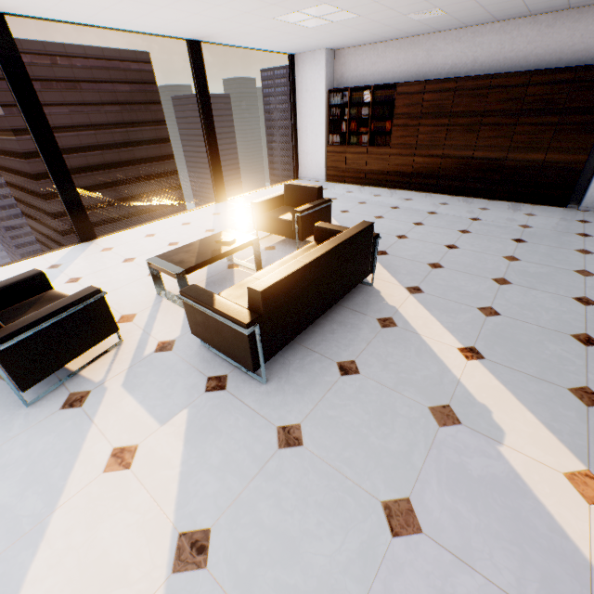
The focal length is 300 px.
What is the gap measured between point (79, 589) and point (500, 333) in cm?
331

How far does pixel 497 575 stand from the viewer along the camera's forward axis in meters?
1.33

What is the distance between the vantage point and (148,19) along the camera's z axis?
4.28 meters

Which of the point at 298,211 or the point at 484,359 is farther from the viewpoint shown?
the point at 298,211

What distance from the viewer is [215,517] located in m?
1.57

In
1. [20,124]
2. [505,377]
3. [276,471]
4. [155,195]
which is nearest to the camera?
[276,471]

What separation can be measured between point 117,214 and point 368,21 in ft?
209

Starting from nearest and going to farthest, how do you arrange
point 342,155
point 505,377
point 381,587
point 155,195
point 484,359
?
point 381,587 < point 505,377 < point 484,359 < point 342,155 < point 155,195

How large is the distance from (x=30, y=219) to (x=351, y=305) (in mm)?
83016

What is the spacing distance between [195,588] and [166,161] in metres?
71.3

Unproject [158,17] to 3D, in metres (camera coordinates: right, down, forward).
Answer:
(-1.97, -3.97, 4.22)

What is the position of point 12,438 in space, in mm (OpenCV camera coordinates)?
(-1929, 960, 2014)

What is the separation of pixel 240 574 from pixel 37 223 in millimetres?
78976

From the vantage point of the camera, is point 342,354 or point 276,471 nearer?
point 276,471

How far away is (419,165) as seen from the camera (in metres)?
6.88

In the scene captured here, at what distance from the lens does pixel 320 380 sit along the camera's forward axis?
91.6 inches

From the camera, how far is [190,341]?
2805 millimetres

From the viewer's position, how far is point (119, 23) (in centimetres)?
442

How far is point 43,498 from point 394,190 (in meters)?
7.88

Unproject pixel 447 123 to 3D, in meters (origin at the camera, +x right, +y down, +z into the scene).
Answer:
(3.15, -3.62, 6.21)

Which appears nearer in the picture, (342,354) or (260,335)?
(260,335)

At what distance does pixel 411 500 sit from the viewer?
1.60 metres

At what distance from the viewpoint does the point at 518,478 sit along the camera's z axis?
1.67 metres
